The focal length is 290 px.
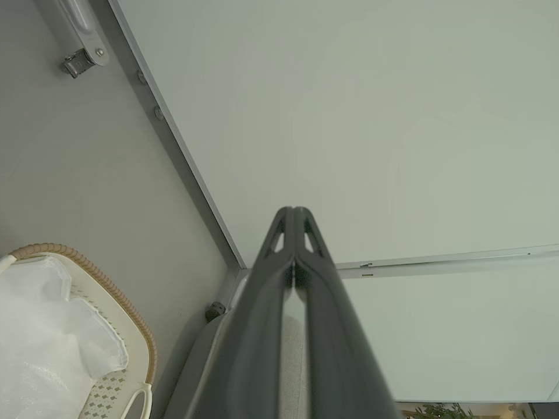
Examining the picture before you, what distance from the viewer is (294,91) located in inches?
26.07

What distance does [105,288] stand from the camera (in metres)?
0.41

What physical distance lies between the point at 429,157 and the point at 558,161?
282mm

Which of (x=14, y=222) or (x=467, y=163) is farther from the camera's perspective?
(x=467, y=163)

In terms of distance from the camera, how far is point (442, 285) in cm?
87.8

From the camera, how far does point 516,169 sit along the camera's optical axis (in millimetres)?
638

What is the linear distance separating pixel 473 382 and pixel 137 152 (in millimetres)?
1538

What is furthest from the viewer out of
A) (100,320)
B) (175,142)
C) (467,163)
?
(175,142)

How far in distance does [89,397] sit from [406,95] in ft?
2.71

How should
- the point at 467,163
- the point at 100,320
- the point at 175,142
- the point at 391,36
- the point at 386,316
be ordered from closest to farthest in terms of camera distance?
the point at 100,320
the point at 391,36
the point at 467,163
the point at 175,142
the point at 386,316

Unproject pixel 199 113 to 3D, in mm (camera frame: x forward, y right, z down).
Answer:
(723, -200, -241)

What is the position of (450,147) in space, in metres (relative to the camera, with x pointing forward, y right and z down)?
(0.651, 0.401, -0.145)

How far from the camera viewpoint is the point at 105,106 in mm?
665

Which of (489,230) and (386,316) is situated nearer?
(489,230)

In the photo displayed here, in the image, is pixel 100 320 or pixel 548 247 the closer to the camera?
pixel 100 320

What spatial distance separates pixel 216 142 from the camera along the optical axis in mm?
758

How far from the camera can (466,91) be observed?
580mm

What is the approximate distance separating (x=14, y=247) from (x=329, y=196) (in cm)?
66.8

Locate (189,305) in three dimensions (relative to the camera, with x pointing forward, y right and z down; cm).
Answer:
(81.3, -26.0, 27.9)

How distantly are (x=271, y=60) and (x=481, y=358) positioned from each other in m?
1.28

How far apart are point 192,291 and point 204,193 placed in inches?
11.59

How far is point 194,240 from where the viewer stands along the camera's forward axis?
2.940 feet

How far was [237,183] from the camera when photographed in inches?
32.07
